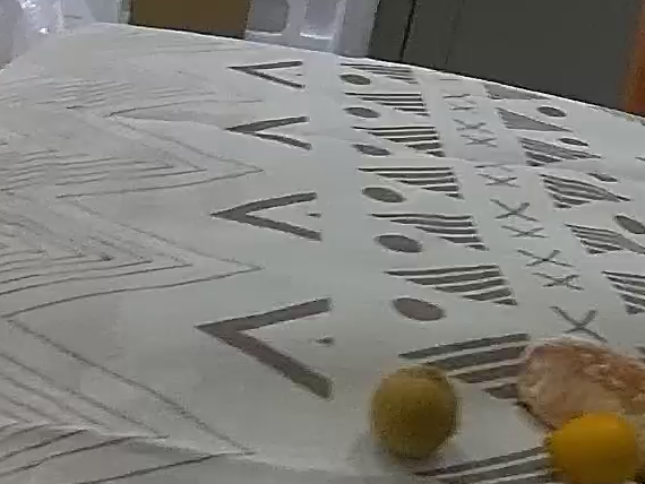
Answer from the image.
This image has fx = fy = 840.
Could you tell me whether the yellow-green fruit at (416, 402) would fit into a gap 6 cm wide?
yes
